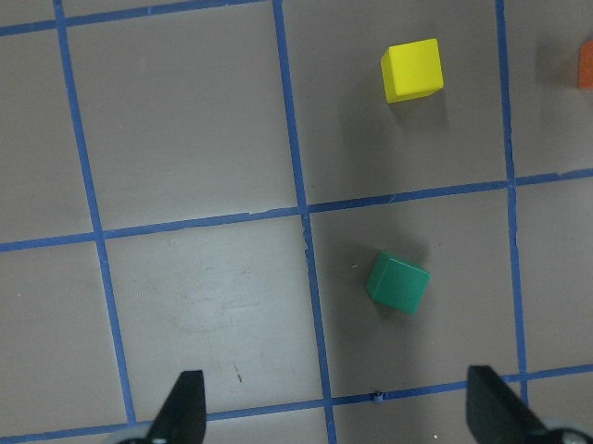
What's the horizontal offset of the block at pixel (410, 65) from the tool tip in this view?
right by 9.7 centimetres
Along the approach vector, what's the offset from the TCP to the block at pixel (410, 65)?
29.4 centimetres
